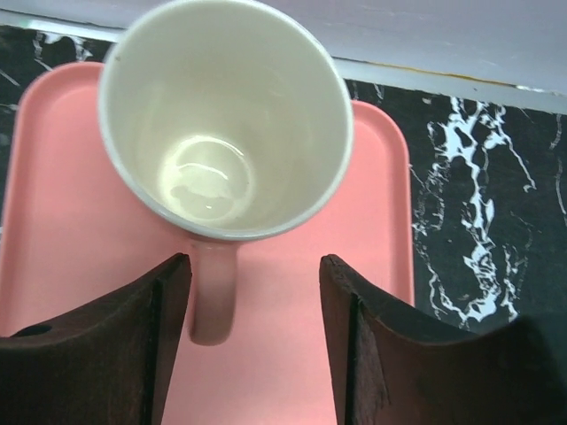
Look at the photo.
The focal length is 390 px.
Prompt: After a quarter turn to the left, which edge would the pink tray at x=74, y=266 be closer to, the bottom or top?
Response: bottom

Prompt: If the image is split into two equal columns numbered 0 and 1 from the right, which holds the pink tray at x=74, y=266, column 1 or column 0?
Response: column 1

